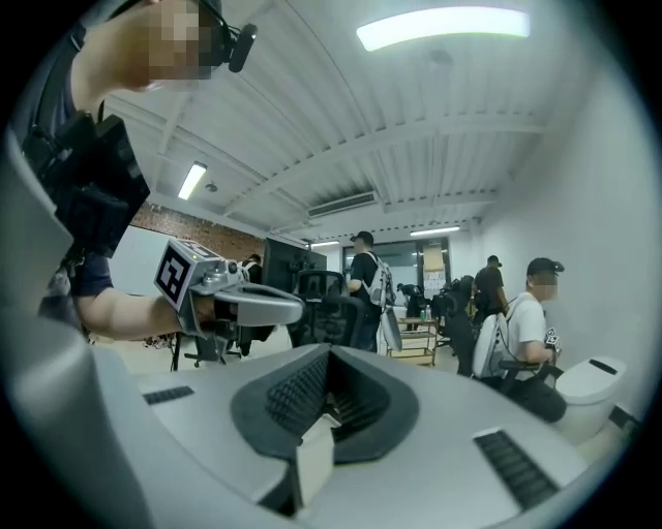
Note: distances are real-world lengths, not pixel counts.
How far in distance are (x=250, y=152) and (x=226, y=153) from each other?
402 mm

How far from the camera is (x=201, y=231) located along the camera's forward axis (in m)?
2.890

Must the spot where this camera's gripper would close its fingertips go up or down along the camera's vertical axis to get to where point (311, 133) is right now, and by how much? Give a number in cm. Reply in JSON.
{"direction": "up", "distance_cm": 166.8}

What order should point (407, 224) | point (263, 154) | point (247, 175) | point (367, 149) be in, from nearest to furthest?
1. point (367, 149)
2. point (263, 154)
3. point (247, 175)
4. point (407, 224)

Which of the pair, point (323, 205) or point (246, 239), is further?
point (246, 239)

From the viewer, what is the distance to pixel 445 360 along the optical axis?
1843 millimetres

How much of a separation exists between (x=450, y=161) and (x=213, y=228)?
4857 mm

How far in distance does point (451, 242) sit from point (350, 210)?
333.1 cm

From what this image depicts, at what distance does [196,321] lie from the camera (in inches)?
5.32

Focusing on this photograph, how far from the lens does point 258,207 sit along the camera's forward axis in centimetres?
337.1

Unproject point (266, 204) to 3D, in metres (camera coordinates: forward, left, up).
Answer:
(3.251, 1.427, 1.290)

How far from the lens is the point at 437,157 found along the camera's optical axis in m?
1.797

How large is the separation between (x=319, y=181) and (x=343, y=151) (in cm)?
94.1

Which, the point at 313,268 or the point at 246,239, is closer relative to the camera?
the point at 313,268

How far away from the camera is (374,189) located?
275.1 centimetres

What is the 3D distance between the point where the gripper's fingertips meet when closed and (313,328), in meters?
0.900

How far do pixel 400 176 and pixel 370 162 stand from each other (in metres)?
0.631

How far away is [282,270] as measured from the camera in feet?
6.549

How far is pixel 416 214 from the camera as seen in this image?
3615 mm

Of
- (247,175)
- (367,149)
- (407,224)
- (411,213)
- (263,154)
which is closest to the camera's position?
(367,149)

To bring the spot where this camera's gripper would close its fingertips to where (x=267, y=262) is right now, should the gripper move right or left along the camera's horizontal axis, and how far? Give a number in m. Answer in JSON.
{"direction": "left", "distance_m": 0.762}

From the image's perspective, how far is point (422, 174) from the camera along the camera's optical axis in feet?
7.245

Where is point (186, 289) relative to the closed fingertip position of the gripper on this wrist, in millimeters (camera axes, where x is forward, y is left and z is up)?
(23, 145, 23)

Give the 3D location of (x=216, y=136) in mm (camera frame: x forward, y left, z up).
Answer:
(1471, 1512, 1667)

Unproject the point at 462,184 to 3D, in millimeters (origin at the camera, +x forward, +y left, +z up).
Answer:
(2231, -2502, 1451)

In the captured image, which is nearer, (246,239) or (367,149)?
(367,149)

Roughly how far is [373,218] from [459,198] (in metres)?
2.113
